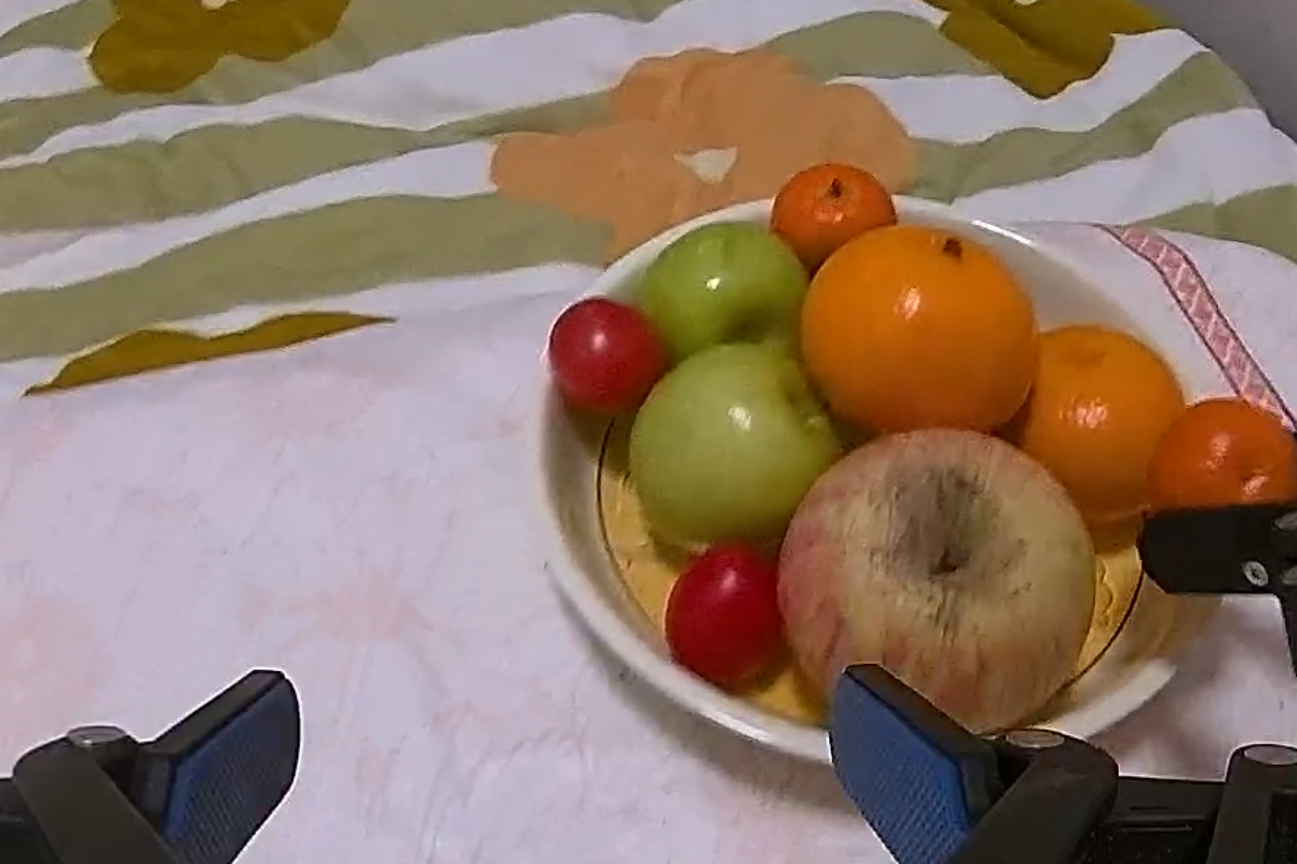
Operator: Which way must the large orange at pixel (920, 332) move to reach the red fruit at pixel (611, 358), left or right?
Robot: Left.
Operator: From this view, does the red fruit at pixel (611, 358) appear wider than 1 cm?
Robot: Yes.
